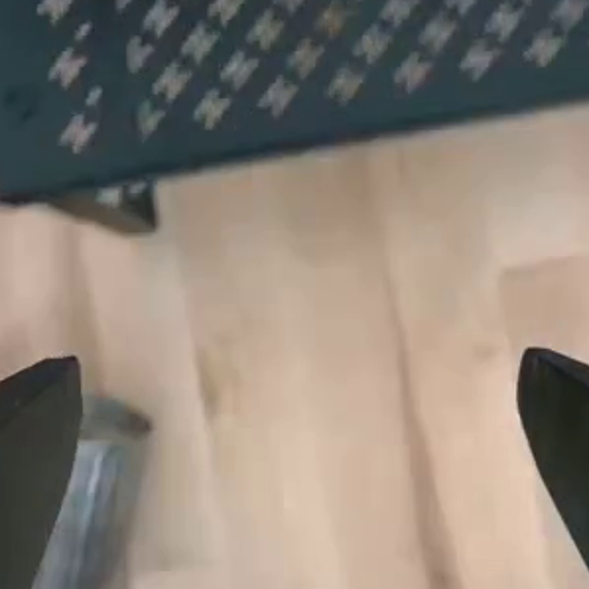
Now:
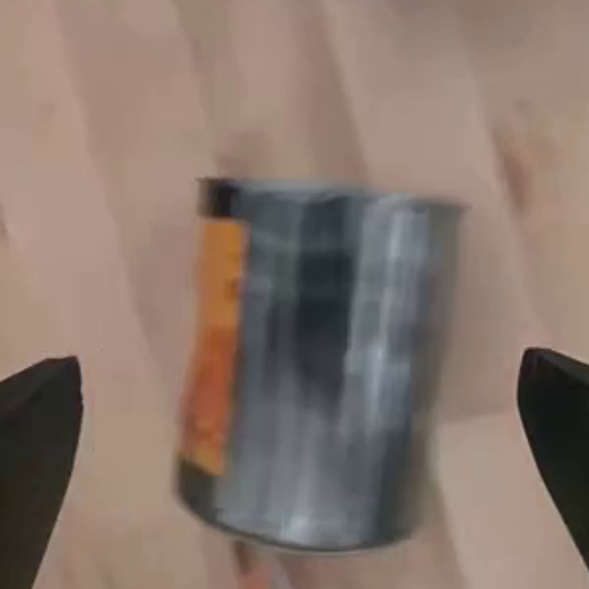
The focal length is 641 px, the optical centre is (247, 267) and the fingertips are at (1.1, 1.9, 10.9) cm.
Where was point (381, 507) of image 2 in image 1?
out of view
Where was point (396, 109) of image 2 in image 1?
[130, 326]
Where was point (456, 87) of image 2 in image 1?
[174, 317]
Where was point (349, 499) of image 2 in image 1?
out of view
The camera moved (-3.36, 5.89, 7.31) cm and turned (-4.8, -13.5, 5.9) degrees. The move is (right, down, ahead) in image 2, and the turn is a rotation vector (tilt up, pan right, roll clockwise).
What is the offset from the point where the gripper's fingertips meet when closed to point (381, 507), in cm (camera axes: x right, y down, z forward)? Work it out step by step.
In image 1: out of view, so can't triangulate
Estimated depth ≈ 15.3 cm
Right of the camera = (x - centre x) · depth / focal length = (381 - 247) · 15.3 / 641 = 3.2 cm
Down from the camera = (y - centre y) · depth / focal length = (507 - 267) · 15.3 / 641 = 5.7 cm
Offset = (right, down, depth) - fingertips = (3.2, 5.7, 15.3) - (1.1, 1.9, 10.9) = (2.1, 3.8, 4.4) cm
Between the fingers? no
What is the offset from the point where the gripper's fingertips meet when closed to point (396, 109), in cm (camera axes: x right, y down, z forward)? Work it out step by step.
In image 1: (130, 326)
Lens distortion: small
Without the rotation = (130, 326) rotated by (4.8, 13.5, -5.9) degrees = (286, 275)
Disparity in y = 275 - 109 = 166 px
Pixels from centre = 275 - 267 = 8 px
Depth = (focal length · move down - pixels from centre · move ahead) / disparity = (641 · 5.89 - 8 · 7.31) / 166 = (3775.49 - 58.48) / 166 = 3717.01 / 166 = 22.4 cm
Right of the camera = (x - centre x) · depth / focal length = (396 - 247) · 22.4 / 641 = 5.2 cm
Down from the camera = (y - centre y) · depth / focal length = (109 - 267) · 22.4 / 641 = -5.5 cm
Offset = (right, down, depth) - fingertips = (5.2, -5.5, 22.4) - (1.1, 1.9, 10.9) = (4.1, -7.4, 11.5) cm
Between the fingers? no
